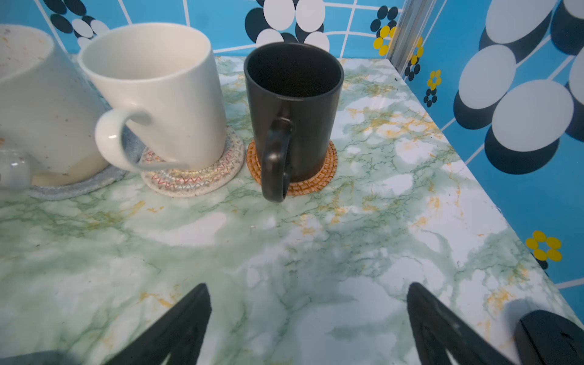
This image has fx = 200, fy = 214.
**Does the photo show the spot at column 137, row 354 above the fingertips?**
no

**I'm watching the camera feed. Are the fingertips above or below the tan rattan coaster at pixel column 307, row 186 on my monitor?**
below

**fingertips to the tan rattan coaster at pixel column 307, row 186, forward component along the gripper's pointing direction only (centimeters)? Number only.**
13.1

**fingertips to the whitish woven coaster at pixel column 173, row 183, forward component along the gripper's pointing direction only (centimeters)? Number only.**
11.7

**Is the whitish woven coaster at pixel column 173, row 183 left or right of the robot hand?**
left

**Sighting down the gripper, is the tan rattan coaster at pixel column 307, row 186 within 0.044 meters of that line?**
yes

